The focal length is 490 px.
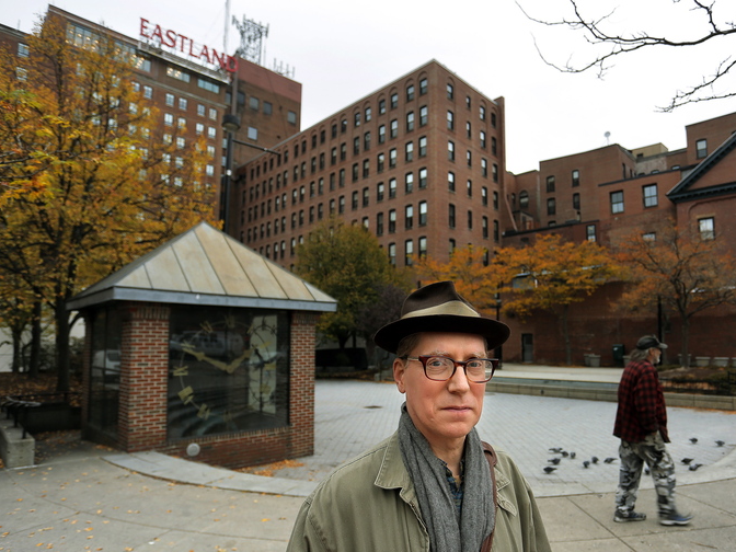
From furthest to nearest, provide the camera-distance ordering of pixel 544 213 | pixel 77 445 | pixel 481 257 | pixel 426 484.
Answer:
1. pixel 544 213
2. pixel 481 257
3. pixel 77 445
4. pixel 426 484

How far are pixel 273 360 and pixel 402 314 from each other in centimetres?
850

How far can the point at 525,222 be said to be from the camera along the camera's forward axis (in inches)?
2273

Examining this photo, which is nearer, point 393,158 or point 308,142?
point 393,158

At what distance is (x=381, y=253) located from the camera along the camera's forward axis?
36.9m

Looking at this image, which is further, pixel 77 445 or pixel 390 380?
pixel 390 380

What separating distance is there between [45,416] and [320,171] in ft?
159

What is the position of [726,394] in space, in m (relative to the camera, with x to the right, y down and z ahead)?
(11.96, 3.96, 15.69)

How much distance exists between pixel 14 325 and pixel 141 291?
1886 cm

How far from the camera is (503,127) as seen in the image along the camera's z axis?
51.8m

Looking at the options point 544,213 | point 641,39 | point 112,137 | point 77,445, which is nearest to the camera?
point 641,39

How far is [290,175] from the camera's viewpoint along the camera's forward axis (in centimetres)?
6219

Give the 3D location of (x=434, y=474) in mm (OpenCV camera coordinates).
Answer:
(247, 736, 1812)

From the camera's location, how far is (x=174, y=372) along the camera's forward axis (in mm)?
9026

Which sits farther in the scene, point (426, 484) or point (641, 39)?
point (641, 39)

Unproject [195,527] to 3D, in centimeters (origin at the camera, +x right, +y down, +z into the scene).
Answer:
(-181, 265, 533)

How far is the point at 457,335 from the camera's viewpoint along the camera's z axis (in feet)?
6.34

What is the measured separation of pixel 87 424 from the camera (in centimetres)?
1070

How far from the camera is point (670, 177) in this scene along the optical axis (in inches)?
1512

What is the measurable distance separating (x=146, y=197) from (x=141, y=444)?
8.94 meters

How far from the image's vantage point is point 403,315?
6.56 ft

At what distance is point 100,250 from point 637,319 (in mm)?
34661

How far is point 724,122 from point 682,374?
3586 centimetres
